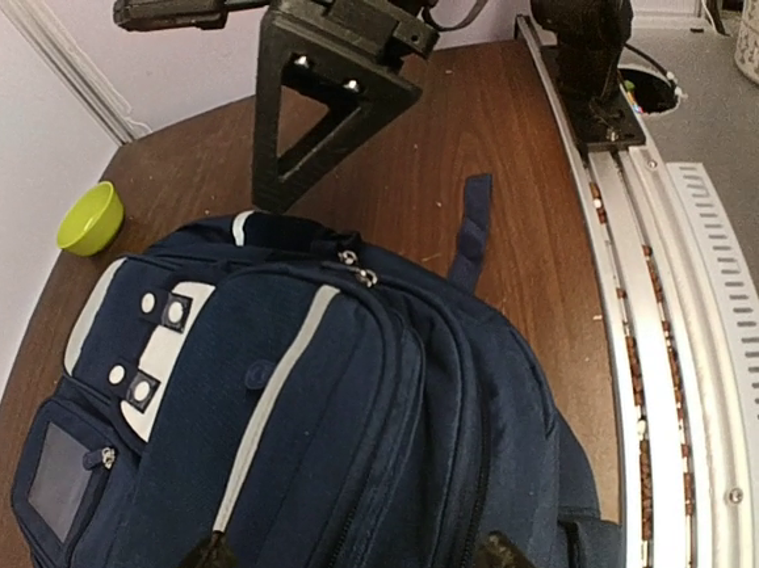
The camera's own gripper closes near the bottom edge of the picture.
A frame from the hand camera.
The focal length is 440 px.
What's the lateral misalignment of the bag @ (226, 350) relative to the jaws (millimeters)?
Around 66 millimeters left.
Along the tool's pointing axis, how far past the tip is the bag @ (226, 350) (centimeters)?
That'd be 13.3 centimeters.
